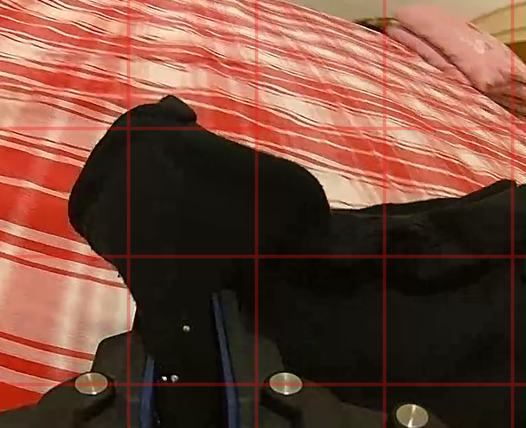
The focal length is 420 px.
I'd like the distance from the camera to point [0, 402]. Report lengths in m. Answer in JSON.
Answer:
{"estimate_m": 0.137}
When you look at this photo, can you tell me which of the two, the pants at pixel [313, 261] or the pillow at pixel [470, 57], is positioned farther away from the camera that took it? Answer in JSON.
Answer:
{"estimate": "pillow"}
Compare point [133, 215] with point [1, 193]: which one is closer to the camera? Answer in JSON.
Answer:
{"estimate": "point [133, 215]"}
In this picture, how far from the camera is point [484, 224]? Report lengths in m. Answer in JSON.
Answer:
{"estimate_m": 0.219}
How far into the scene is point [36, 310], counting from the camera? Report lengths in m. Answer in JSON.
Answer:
{"estimate_m": 0.176}
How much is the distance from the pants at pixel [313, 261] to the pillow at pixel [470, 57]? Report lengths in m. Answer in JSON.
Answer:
{"estimate_m": 1.371}
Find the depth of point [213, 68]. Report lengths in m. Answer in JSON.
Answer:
{"estimate_m": 0.507}
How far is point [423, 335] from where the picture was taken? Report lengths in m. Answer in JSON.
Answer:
{"estimate_m": 0.162}
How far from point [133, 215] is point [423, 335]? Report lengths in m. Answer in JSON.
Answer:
{"estimate_m": 0.125}
